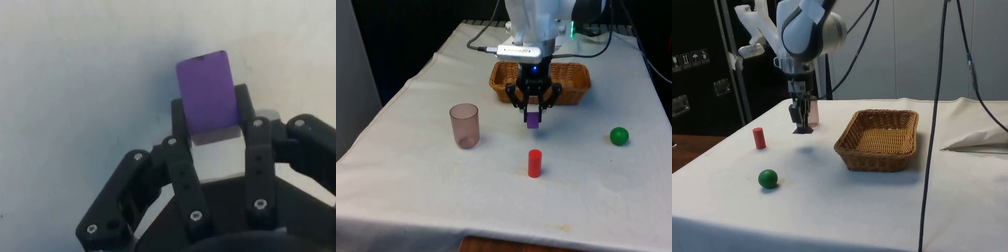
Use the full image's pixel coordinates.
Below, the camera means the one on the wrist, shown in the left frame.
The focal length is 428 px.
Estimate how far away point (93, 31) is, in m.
0.27
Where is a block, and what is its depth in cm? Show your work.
Location: (208, 90)
Endpoints: (200, 56), (217, 140)
Span in pixels = √((217 - 200)² + (140 - 56)²) = 86 px
Physical span ≈ 4.1 cm
Depth = focal length · physical span / span in pixels = 428 · 4.1 / 86 = 20.4 cm
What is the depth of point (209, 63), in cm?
20.4
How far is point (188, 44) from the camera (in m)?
0.28
